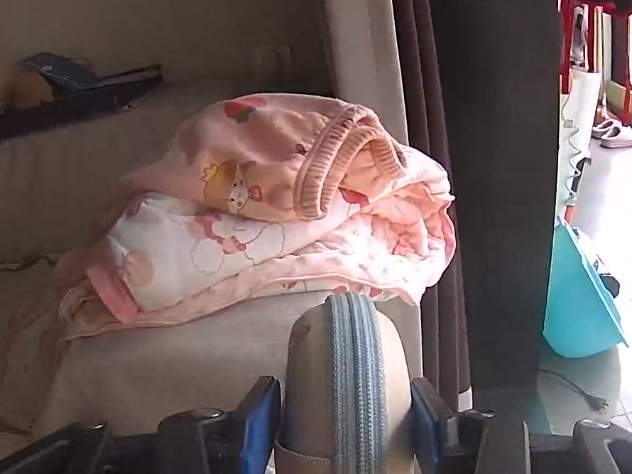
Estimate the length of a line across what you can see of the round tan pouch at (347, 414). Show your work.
Physical size ≈ 2.8 cm
Edge pixels: (282, 417), (409, 412)
Size in the image = √((409 - 282)² + (417 - 412)²) = 127 px
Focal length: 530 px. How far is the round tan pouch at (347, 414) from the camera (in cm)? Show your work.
Distance from the camera = focal length · physical size / size in the image = 530 · 2.8 / 127 = 11.7 cm
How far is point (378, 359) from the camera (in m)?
0.121
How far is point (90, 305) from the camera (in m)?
0.426
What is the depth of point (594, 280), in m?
1.056
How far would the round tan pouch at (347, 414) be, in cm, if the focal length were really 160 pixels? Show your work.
Distance from the camera = focal length · physical size / size in the image = 160 · 2.8 / 127 = 3.5 cm
